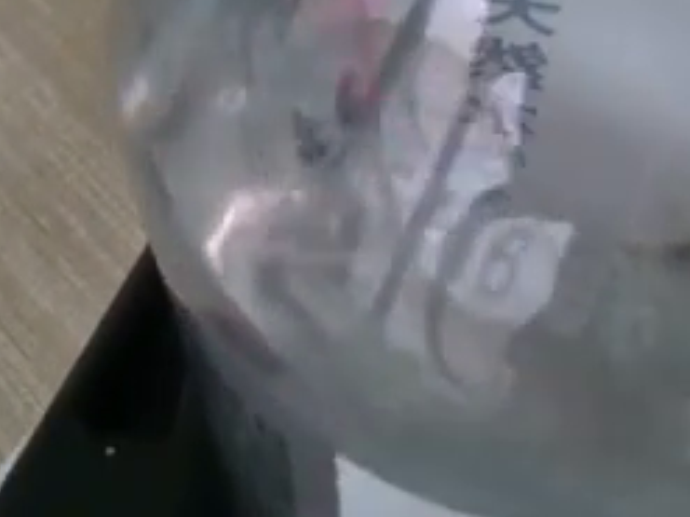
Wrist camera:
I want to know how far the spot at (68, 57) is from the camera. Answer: 227 millimeters
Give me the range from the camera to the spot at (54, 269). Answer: 200 millimeters
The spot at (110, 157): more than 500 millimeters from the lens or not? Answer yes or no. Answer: no
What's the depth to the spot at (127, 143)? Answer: 215 millimeters
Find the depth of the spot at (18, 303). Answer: 196 millimeters
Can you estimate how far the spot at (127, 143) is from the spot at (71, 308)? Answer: 43 millimeters
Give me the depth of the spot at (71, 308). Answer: 195 millimeters
